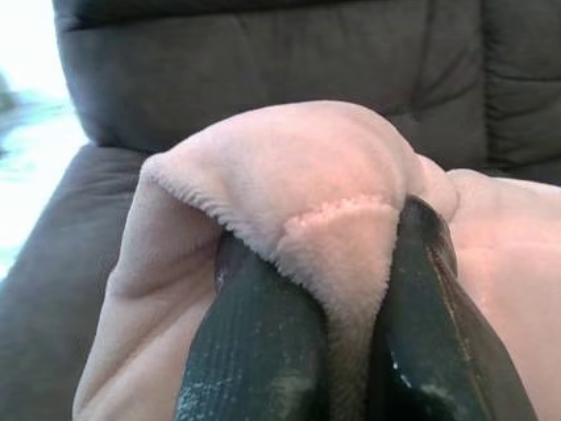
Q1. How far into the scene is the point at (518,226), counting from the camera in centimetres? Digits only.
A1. 11.8

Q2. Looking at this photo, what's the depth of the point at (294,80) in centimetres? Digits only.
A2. 82.6

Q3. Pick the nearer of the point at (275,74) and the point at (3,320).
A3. point at (3,320)

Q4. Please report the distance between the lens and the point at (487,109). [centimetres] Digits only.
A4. 90.8

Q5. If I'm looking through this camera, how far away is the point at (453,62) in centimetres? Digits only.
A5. 87.2

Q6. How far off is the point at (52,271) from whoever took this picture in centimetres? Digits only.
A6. 54.8

